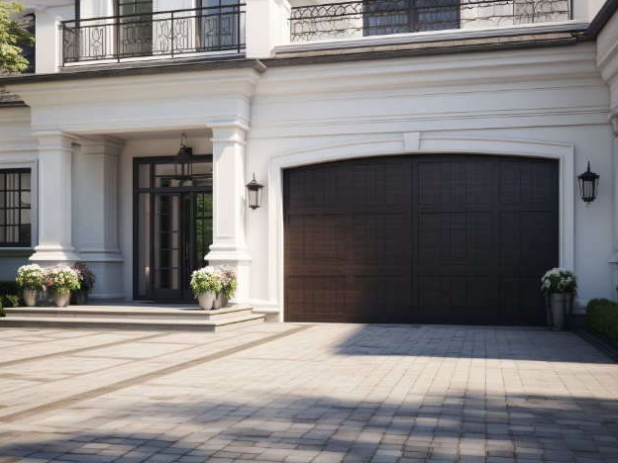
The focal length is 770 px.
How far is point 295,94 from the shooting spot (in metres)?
15.8

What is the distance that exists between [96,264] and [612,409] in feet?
41.5

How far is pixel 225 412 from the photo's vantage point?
23.1 ft

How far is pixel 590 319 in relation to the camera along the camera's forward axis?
546 inches

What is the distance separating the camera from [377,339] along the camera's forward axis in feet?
41.4

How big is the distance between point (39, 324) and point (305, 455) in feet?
35.1

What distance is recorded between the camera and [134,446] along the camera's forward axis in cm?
580

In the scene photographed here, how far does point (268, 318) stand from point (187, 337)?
10.2ft

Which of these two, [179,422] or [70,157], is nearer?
[179,422]

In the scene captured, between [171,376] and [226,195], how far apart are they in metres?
7.03

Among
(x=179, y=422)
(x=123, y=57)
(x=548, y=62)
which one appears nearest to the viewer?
(x=179, y=422)

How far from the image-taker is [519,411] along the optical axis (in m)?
7.14

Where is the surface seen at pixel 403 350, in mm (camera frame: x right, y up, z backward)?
(1365, -1724, -11264)

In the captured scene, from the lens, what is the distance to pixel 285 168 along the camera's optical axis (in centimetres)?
1616

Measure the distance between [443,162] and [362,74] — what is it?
92.7 inches

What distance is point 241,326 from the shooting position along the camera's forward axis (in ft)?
48.4

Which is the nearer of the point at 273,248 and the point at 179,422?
the point at 179,422

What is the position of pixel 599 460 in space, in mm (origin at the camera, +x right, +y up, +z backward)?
(2015, -1590, -5470)

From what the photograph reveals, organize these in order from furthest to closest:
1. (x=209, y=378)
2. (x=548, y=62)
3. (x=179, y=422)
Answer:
1. (x=548, y=62)
2. (x=209, y=378)
3. (x=179, y=422)

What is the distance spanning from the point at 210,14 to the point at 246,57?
5.55 feet

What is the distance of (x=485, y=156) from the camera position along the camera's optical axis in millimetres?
15197

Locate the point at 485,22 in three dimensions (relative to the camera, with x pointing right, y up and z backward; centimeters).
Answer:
(377, 447, -1651)

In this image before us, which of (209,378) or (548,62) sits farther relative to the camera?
(548,62)
